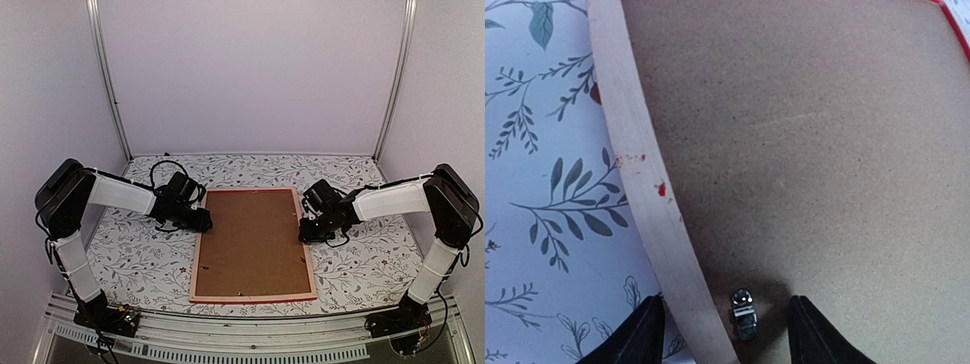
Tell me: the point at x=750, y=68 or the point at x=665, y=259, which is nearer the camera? The point at x=665, y=259 is nearer.
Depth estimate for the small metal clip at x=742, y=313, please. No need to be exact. Maybe 10 cm.
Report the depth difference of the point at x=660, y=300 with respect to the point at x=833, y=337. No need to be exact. 3 cm more distance.
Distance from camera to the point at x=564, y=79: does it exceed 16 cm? No
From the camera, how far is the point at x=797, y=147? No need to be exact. Close to 11 cm.
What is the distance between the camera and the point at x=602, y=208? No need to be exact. Its depth is about 10 cm.
